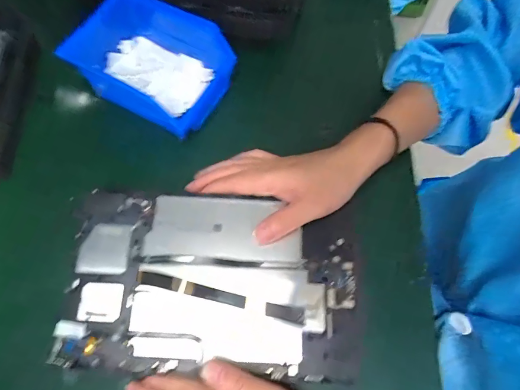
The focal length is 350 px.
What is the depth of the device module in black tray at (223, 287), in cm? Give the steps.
Opposite edges: (64, 293), (360, 306)
True size ~ 24.7 cm
Size in pixels = sqrt((360 - 64)**2 + (306 - 293)**2) = 296 px
Distance from the camera = focal length * true size / size in pixels = 350 * 24.7 / 296 = 29.2 cm
